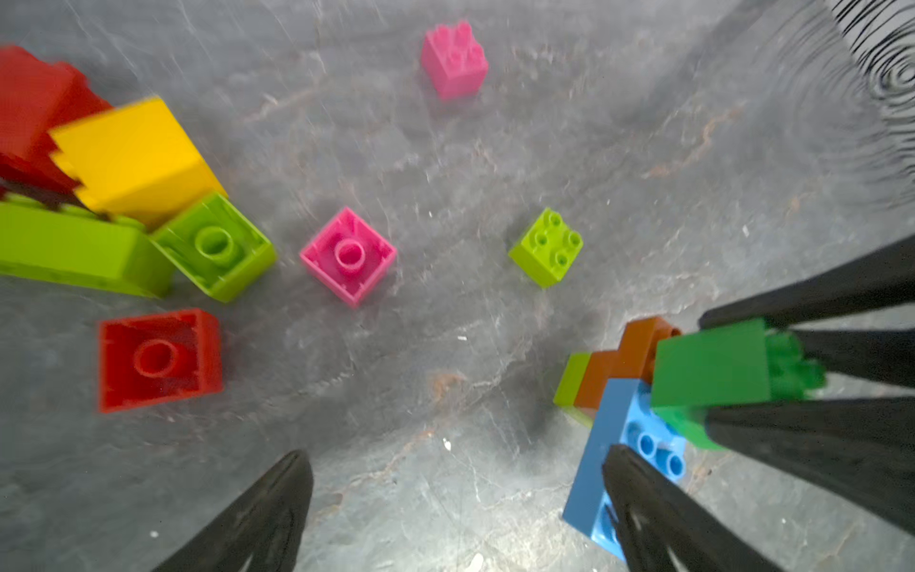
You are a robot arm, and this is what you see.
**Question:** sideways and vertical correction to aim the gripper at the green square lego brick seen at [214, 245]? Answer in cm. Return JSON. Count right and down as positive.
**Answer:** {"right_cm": -10.6, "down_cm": -4.0}

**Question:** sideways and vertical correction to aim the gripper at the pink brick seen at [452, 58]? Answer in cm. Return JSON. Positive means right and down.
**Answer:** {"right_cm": -0.1, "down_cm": -11.7}

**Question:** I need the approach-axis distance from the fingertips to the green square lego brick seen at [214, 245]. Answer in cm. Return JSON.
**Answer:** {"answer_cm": 7.2}

